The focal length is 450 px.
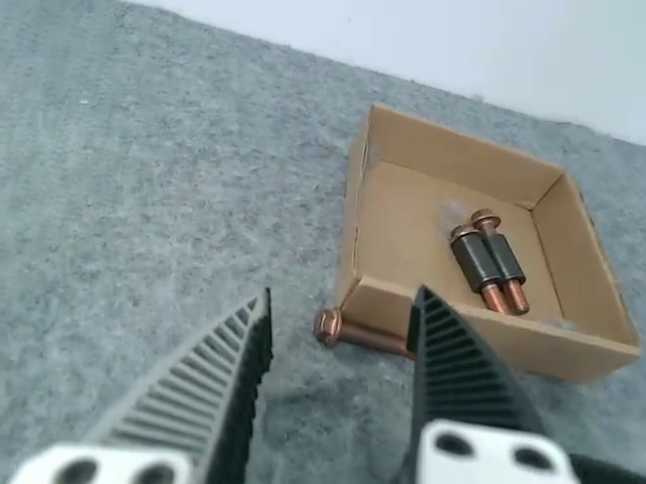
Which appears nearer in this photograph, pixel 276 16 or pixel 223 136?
pixel 223 136

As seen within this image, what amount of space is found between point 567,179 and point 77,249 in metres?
0.31

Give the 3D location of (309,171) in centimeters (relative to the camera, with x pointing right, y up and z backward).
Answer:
(-0.9, 4.7, -31.3)

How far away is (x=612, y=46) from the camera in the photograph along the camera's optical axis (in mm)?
430

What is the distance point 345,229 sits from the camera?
271 mm

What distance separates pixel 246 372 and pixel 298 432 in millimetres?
110

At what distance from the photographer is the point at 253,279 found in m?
0.24

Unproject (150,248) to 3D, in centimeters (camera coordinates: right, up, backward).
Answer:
(-8.8, -0.4, -23.5)

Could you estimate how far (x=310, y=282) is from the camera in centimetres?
24.7

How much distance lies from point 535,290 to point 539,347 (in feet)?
0.25

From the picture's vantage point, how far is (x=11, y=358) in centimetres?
18.2

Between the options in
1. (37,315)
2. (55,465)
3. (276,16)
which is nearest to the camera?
(55,465)

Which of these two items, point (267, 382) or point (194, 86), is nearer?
point (267, 382)

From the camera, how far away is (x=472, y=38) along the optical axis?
427 mm

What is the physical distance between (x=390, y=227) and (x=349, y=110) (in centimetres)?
13.6

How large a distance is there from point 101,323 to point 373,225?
0.16 metres

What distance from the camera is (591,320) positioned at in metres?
0.26

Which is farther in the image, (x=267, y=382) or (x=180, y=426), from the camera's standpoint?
(x=267, y=382)

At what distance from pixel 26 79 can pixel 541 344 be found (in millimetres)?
349

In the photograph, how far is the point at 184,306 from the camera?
21.7cm

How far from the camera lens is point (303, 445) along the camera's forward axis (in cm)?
18.8

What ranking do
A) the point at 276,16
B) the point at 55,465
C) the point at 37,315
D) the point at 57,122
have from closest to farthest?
the point at 55,465 < the point at 37,315 < the point at 57,122 < the point at 276,16

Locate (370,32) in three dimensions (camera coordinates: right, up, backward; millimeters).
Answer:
(45, 193, -424)
